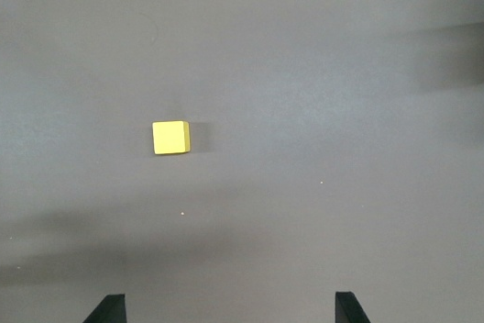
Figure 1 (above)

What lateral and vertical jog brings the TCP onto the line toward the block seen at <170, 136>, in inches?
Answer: left by 4.6, up by 2.6
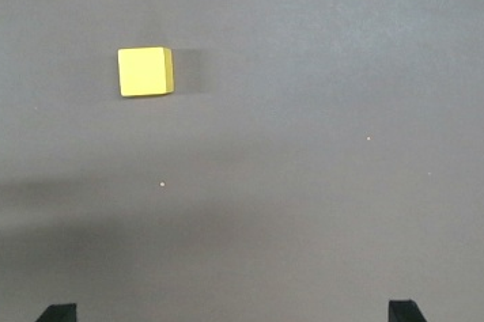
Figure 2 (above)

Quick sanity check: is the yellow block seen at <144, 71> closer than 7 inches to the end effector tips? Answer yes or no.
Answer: No.
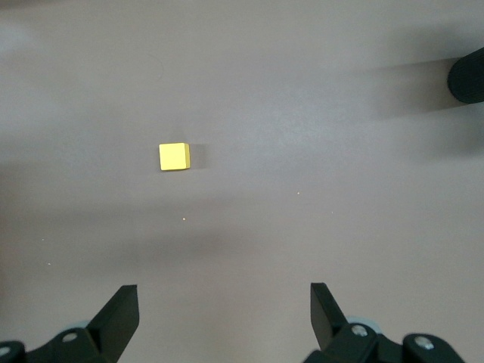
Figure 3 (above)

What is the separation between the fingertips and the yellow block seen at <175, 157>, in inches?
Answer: 16.9
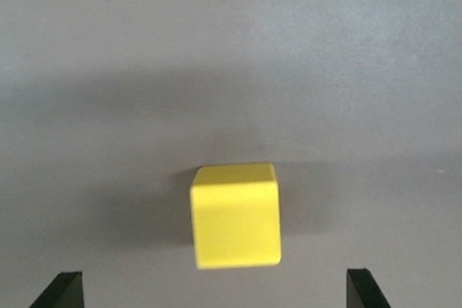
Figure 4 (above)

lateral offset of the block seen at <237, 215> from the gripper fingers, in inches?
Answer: right by 0.3
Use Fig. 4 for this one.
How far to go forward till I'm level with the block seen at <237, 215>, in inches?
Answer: 3.5
